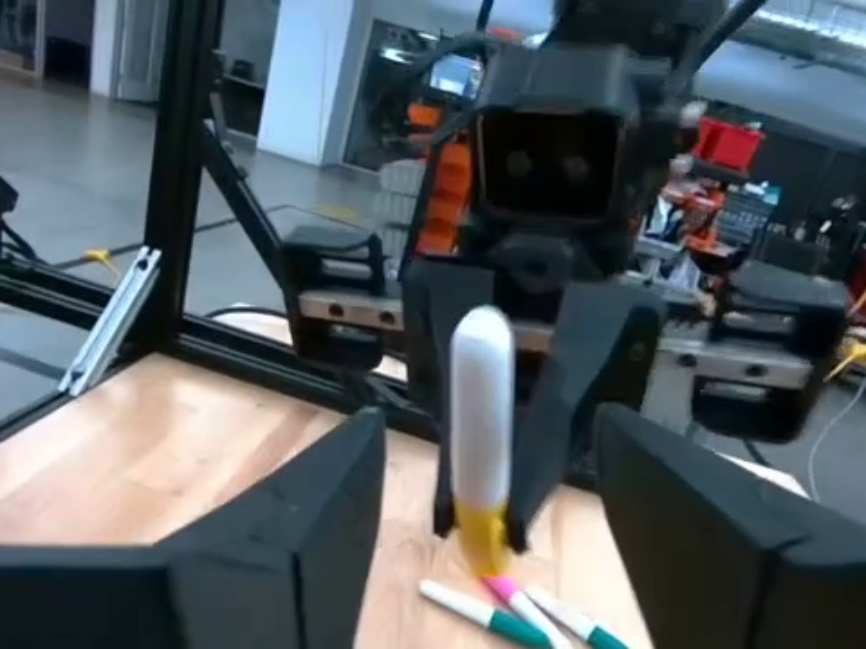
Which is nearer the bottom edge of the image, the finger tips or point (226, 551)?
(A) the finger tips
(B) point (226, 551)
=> B
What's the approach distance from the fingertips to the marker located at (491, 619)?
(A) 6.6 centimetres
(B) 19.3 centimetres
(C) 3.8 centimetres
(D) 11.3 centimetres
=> B
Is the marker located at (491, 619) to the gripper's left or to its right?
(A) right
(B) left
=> A
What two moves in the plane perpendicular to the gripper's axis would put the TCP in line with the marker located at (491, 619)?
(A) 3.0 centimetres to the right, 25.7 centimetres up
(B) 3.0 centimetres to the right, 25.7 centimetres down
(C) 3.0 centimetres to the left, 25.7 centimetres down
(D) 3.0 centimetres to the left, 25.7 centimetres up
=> B
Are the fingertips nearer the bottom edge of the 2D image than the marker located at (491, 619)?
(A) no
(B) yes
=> A
